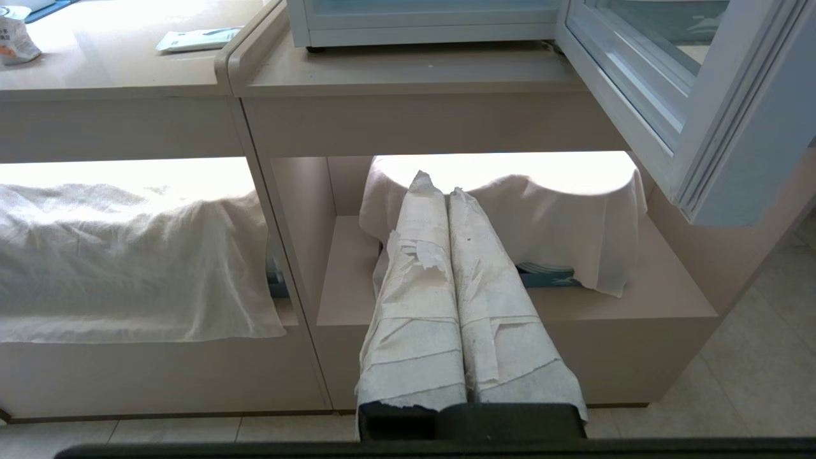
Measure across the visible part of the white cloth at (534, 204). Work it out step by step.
Actual span ≈ 53.2 cm
Endpoints: (370, 167), (637, 228)
Span in pixels = √((637 − 370)² + (228 − 167)²) = 274 px
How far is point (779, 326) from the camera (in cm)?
130.9
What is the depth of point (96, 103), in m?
0.506
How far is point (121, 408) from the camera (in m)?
1.047
